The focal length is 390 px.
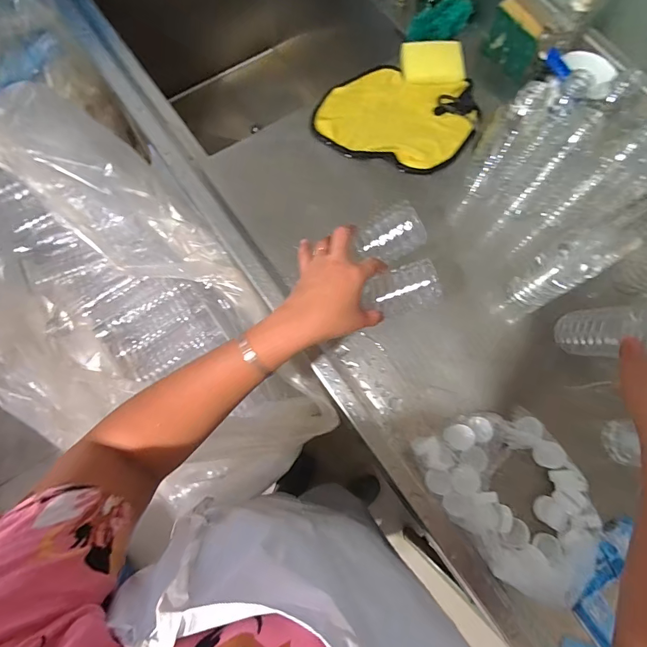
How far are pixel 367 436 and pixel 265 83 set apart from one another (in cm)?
103.7

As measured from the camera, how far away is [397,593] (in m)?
0.302

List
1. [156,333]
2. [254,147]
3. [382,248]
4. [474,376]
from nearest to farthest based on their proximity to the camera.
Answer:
[382,248] → [474,376] → [254,147] → [156,333]

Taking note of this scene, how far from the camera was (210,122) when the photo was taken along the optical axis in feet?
3.664

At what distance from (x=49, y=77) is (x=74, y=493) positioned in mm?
1155

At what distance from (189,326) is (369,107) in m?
0.495

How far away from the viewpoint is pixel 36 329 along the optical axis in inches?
25.53

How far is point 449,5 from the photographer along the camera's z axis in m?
0.697

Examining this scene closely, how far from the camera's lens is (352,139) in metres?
0.636

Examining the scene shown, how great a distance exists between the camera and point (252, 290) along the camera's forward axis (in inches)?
22.92

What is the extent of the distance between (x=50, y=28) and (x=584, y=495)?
1.433 m

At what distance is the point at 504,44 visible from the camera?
672 mm

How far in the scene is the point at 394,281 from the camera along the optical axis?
0.481 metres

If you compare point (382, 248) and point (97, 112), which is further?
point (97, 112)

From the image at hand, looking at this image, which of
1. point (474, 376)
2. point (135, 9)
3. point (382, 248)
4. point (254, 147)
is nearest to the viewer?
point (382, 248)

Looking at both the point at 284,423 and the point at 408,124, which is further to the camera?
the point at 408,124

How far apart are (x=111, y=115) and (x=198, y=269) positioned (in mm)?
817

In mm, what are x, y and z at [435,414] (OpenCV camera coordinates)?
(149, 122, 528)

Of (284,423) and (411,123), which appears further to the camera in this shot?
(411,123)

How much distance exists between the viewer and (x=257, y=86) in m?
1.108

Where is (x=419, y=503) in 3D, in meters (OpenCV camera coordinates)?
(0.116, 0.218, 0.480)

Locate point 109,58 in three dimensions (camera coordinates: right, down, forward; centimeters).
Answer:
(-38.2, -47.3, 70.4)

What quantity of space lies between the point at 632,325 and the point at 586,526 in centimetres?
24.1
